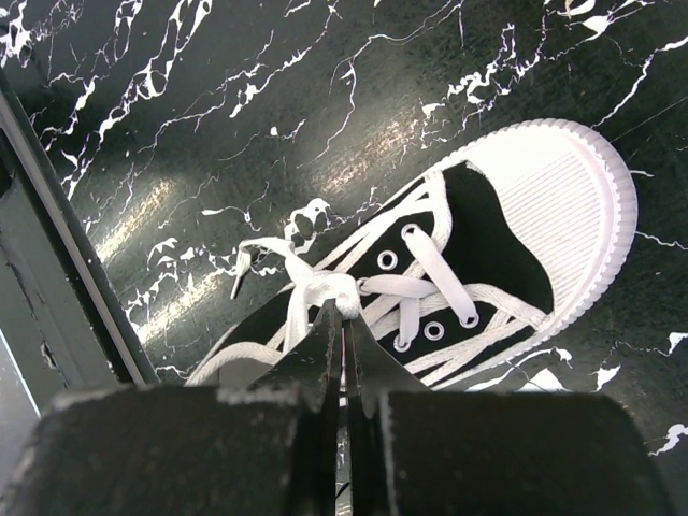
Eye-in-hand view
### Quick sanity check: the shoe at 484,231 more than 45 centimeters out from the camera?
No

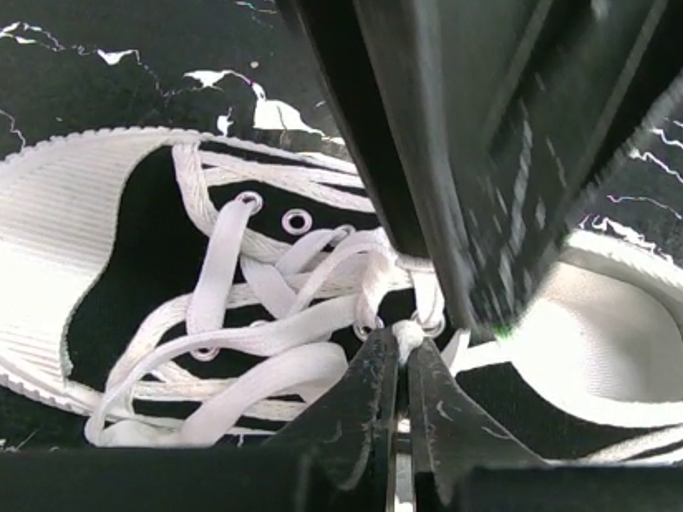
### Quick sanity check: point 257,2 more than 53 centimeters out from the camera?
No

